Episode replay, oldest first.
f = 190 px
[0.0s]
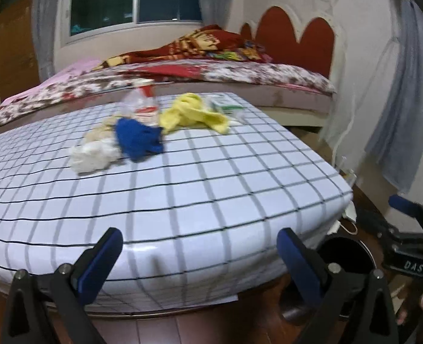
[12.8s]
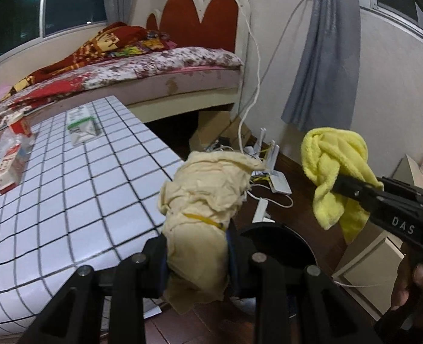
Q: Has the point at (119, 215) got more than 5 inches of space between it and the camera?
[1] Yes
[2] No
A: [1]
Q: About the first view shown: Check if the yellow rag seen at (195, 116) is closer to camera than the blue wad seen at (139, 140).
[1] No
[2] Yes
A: [1]
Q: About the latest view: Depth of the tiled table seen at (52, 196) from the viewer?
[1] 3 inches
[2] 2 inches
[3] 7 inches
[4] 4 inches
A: [3]
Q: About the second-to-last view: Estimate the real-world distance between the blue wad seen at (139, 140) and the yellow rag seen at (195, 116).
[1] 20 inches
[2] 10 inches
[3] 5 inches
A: [3]
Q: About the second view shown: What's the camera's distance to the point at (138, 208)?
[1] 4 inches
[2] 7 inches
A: [2]
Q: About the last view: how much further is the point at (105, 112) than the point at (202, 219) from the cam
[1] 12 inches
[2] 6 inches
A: [1]
